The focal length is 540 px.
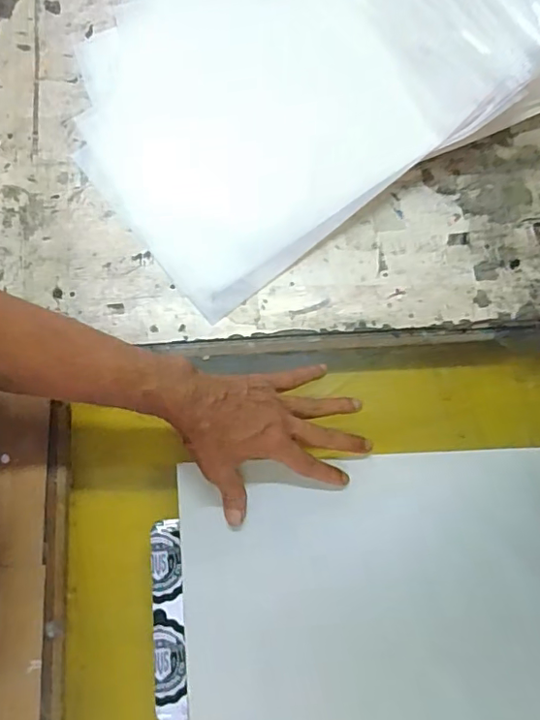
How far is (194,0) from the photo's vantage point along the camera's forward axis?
59.9 centimetres

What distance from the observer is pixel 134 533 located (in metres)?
0.526

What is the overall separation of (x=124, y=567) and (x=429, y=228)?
0.458m

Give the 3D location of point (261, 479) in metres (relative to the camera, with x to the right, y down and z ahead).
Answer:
(-0.014, 0.106, 0.505)

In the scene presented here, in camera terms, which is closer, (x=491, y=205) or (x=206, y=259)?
(x=206, y=259)

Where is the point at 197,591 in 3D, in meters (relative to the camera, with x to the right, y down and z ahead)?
(-0.068, 0.199, 0.476)

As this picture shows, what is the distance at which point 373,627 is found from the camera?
1.554 ft

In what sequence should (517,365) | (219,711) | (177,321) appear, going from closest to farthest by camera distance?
(219,711), (177,321), (517,365)

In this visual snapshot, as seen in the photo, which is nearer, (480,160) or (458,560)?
(458,560)

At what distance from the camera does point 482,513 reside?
1.673 feet

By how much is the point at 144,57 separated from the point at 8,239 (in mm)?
263

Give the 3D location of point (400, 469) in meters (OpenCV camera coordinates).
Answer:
(0.109, 0.095, 0.520)

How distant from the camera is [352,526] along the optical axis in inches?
19.71

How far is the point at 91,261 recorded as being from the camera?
1.738 feet

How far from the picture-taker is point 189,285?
0.540m

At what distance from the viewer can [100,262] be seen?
531 mm

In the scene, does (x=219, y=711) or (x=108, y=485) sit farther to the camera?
(x=108, y=485)

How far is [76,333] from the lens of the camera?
38.7 centimetres

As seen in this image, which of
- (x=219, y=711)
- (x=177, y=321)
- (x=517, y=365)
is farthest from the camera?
(x=517, y=365)

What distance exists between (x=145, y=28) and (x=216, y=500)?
0.528 m

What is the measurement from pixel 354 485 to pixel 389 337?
149 millimetres

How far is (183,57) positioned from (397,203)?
0.285m

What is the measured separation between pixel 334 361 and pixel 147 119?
331mm
